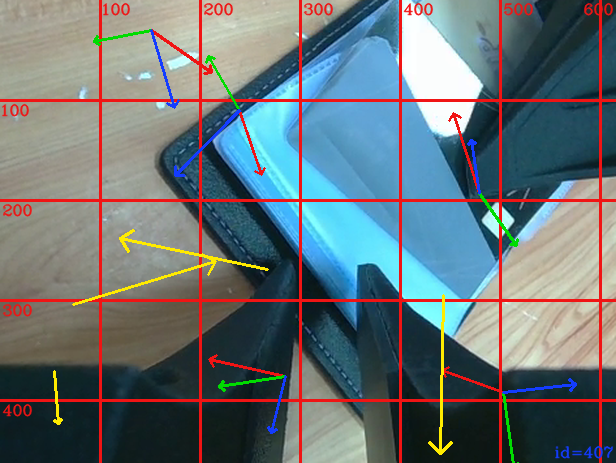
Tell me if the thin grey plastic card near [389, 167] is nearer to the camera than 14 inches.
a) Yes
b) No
a) Yes
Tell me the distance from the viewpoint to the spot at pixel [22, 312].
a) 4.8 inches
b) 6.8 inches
a) 4.8 inches
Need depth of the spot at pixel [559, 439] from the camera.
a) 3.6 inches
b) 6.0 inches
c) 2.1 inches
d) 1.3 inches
d) 1.3 inches
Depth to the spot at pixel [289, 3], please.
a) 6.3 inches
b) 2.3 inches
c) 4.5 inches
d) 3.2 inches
a) 6.3 inches
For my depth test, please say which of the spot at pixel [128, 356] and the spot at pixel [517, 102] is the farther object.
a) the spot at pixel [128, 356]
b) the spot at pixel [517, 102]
b) the spot at pixel [517, 102]
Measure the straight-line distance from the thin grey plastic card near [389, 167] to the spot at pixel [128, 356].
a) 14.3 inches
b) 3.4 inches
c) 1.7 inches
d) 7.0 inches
b) 3.4 inches
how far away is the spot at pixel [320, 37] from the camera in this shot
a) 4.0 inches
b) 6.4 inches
b) 6.4 inches
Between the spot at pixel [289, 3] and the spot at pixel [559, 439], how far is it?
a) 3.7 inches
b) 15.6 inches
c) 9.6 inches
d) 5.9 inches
d) 5.9 inches
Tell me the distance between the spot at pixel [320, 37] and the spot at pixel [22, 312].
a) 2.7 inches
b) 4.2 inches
b) 4.2 inches
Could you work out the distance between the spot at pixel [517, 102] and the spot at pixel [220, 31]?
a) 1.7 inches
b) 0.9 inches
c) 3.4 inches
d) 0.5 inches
c) 3.4 inches
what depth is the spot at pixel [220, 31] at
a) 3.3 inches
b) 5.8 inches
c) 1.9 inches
b) 5.8 inches
